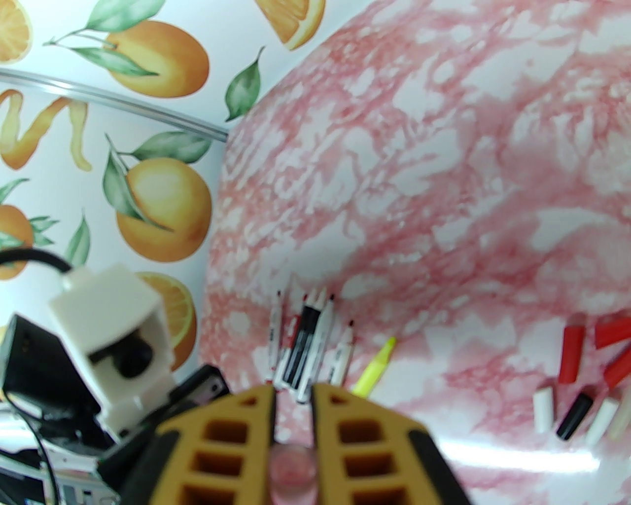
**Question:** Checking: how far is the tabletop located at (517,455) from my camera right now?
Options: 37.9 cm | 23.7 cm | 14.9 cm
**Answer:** 14.9 cm

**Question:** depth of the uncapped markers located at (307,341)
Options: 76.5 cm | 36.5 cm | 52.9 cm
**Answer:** 36.5 cm

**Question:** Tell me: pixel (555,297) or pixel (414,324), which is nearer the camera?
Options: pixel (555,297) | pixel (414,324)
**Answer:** pixel (555,297)

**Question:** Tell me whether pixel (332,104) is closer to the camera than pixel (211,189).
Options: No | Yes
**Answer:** Yes

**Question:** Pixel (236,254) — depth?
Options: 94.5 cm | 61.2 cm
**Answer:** 61.2 cm

